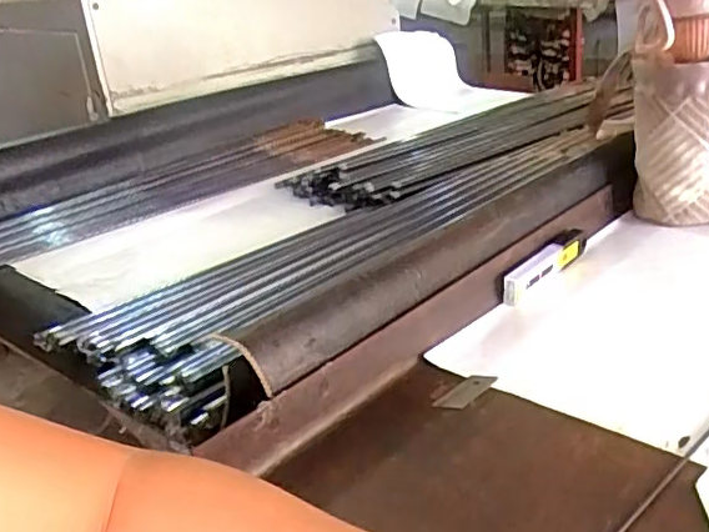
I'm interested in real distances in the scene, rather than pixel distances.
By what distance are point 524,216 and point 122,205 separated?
0.583m

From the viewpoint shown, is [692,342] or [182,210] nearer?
[692,342]

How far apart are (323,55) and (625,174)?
29.84 inches

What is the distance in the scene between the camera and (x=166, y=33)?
47.12 inches

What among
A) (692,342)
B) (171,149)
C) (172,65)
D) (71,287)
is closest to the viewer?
(692,342)

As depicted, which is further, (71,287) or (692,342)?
(71,287)

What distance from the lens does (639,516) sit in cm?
36.4

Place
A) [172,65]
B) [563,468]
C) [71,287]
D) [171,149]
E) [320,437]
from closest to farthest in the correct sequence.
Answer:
[563,468] < [320,437] < [71,287] < [171,149] < [172,65]

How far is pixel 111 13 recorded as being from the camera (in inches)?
45.86

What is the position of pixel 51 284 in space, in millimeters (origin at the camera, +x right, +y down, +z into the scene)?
(-320, 19, 759)

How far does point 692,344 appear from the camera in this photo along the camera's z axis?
51.5 cm

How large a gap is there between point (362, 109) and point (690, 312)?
0.860 meters

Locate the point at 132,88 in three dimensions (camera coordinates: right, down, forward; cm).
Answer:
(-37.8, -30.3, 122.1)

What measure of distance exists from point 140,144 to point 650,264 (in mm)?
758

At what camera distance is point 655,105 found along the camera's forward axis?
2.176 feet

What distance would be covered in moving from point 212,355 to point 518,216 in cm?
28.5

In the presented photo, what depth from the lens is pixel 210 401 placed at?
0.488 meters

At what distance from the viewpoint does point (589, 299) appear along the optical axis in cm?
60.0

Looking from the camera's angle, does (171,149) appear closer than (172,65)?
Yes

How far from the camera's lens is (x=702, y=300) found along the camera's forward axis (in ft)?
1.844

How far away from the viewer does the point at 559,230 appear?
64.2 centimetres

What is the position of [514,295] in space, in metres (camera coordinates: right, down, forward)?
(0.131, 0.024, 0.580)

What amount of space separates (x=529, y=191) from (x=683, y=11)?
214 mm
